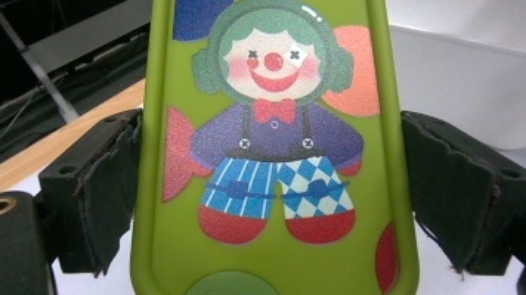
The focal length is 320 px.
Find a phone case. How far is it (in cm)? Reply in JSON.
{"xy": [272, 210], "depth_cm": 8.1}
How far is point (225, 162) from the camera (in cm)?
8.3
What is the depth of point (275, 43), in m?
0.092
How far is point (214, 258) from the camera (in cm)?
7.8
